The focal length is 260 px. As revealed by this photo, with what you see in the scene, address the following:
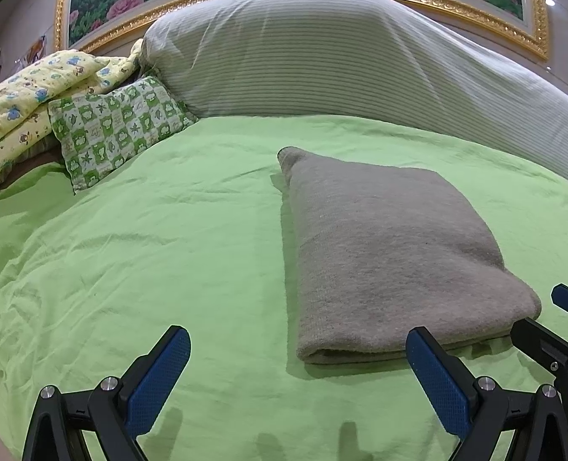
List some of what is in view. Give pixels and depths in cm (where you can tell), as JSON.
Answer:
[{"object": "striped bolster", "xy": [345, 58], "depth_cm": 47.2}, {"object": "yellow quilt", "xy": [12, 105]}, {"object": "grey garment", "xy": [392, 256], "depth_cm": 19.3}, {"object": "bed sheet", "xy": [156, 244], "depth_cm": 26.8}, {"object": "checked pillow", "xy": [114, 128], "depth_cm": 44.6}]

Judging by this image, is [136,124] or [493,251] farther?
[136,124]

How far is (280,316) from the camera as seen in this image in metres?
0.197

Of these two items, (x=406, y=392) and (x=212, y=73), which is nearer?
(x=406, y=392)

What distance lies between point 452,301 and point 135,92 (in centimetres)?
70.1

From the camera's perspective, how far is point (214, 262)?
0.247 metres

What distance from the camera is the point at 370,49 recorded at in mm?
437

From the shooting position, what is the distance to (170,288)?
0.217 meters

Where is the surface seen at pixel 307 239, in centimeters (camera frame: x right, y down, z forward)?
(2.1, 0.8, 22.9)

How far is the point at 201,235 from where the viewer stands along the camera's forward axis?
0.925ft

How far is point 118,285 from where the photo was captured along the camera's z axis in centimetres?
21.6

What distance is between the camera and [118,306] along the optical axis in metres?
0.195

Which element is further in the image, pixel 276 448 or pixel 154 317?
pixel 154 317

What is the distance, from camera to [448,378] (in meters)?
0.063

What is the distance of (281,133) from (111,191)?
36.0 cm

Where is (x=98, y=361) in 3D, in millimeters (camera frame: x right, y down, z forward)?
(-152, 100, 148)

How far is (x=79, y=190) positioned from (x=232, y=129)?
0.356 m

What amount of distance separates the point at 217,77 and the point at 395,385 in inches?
26.75
